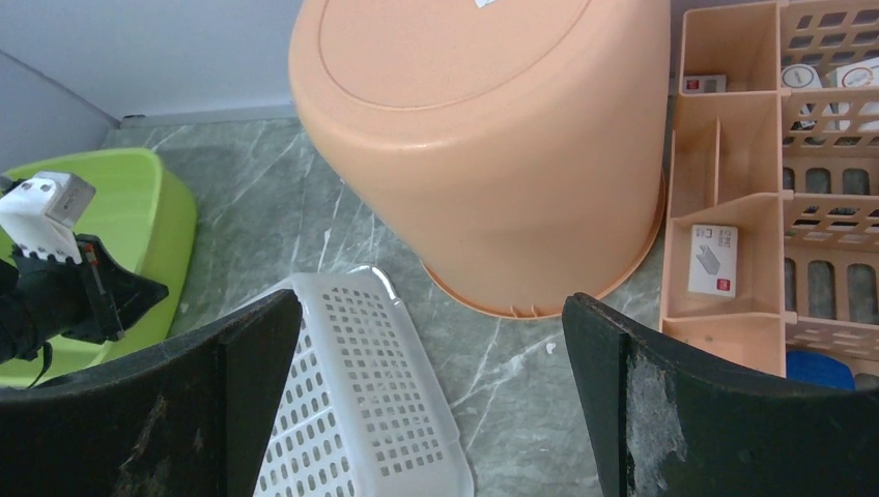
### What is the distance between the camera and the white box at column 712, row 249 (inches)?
It's 13.0 in away.

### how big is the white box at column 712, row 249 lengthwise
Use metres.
That's around 0.054 m.

